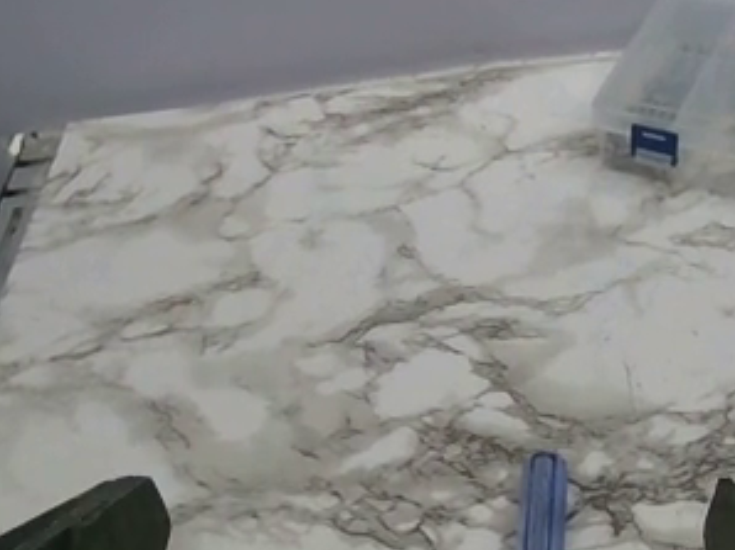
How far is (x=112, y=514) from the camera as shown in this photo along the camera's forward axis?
0.437ft

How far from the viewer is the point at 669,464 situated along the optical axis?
430 millimetres

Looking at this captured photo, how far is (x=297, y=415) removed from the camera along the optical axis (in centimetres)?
49.9

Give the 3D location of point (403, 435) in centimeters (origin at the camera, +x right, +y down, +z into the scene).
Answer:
(1.8, 8.0, 47.5)

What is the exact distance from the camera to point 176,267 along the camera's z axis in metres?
0.593

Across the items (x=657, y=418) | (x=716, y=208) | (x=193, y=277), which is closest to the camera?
(x=657, y=418)

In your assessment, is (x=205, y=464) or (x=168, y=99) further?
(x=168, y=99)

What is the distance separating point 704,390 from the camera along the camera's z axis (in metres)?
0.452

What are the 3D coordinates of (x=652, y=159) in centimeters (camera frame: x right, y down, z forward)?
(15.8, -6.4, 53.1)

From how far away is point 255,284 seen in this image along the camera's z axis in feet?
1.864

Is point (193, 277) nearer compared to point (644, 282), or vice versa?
point (644, 282)

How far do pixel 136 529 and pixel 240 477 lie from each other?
0.346 metres

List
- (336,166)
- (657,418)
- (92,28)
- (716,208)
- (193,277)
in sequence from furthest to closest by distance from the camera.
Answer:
1. (92,28)
2. (336,166)
3. (193,277)
4. (716,208)
5. (657,418)

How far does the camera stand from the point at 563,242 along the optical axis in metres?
0.537

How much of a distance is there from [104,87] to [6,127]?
86 mm

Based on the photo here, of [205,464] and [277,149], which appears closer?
[205,464]

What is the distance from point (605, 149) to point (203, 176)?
0.255 meters

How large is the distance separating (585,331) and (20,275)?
0.349 metres

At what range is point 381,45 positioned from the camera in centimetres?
66.7

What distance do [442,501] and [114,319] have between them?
0.771ft

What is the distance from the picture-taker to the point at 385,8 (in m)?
0.646

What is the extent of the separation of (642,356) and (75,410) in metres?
0.302

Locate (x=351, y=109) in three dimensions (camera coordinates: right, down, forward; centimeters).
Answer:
(-0.9, -10.7, 65.7)
